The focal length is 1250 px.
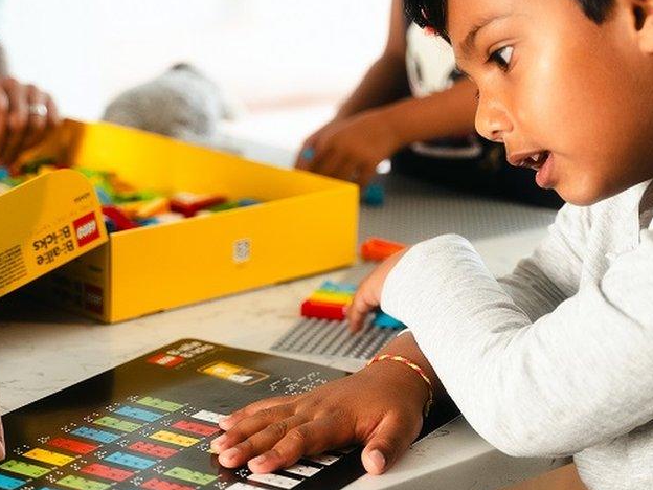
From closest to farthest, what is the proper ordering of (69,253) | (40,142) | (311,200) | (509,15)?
(509,15) → (69,253) → (311,200) → (40,142)

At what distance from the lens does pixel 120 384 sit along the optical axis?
98 centimetres

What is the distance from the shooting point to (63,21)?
4.22 m

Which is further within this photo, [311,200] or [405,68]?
[405,68]

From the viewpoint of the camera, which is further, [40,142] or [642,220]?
[40,142]

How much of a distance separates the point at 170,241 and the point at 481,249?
0.40 meters

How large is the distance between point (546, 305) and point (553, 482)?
15cm

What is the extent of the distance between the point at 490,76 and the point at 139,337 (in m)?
0.42

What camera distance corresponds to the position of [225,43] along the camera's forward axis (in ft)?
16.2

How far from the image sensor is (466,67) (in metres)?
0.90

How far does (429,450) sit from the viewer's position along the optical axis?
0.88 meters

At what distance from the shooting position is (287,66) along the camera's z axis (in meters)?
5.17

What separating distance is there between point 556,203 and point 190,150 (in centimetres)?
49

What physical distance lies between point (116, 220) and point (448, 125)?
0.56 meters

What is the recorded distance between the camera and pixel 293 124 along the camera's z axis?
4.72 metres

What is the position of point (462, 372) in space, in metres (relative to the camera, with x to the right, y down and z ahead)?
(0.09, 0.09, 0.87)

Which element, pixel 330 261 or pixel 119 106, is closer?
pixel 330 261

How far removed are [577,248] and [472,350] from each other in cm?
24

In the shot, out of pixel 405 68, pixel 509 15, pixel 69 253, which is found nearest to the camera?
pixel 509 15

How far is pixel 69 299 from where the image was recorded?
3.86 feet

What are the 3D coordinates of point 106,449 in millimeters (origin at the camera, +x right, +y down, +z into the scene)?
(-150, 139, 848)

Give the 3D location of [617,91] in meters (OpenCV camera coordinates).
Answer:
(0.20, -0.10, 0.84)

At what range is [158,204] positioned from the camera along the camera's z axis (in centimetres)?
135
